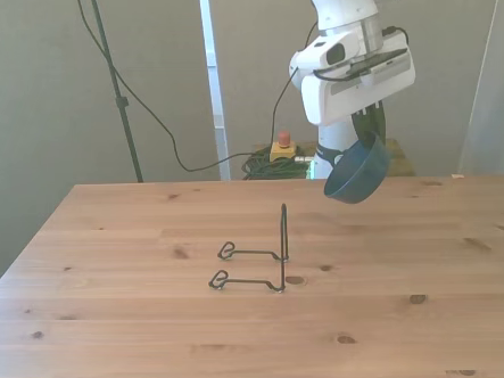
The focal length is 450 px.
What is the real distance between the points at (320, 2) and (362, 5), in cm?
5.8
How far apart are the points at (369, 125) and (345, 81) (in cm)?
8.5
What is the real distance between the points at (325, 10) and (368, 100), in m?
0.143
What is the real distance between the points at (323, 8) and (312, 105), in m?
0.131
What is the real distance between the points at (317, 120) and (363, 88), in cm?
8.9
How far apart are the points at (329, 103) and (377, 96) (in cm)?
9.1
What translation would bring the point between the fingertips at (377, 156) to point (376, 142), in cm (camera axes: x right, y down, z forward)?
-0.7, -1.9, -2.3
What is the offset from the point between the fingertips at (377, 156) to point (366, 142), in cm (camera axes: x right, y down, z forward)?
-2.0, -2.0, -1.7
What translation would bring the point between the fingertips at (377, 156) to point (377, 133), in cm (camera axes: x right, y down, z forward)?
-0.6, -3.3, -2.4
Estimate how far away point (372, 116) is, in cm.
70.1
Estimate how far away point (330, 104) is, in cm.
64.4
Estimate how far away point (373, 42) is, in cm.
62.6
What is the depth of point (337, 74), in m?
0.633
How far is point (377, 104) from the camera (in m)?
0.695
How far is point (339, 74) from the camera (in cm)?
63.7
